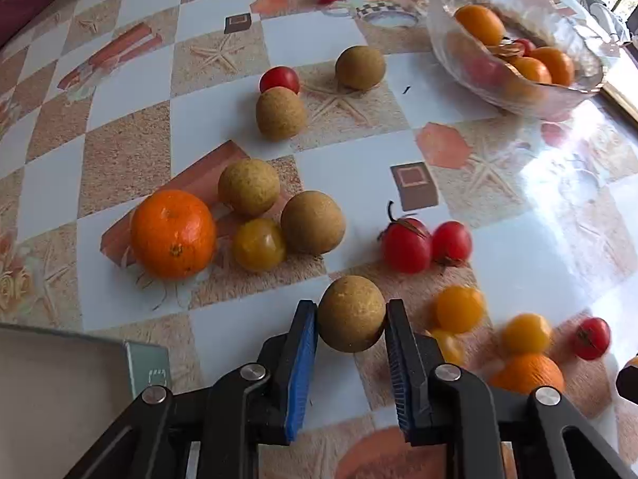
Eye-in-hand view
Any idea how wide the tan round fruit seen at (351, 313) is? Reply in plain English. Close to 2.3 cm.
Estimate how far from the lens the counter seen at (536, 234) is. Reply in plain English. 15.7 cm from the camera.
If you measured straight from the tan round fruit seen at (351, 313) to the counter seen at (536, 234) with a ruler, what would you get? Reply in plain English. They're about 11.4 cm apart.
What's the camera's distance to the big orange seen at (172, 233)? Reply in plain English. Around 11.2 cm.
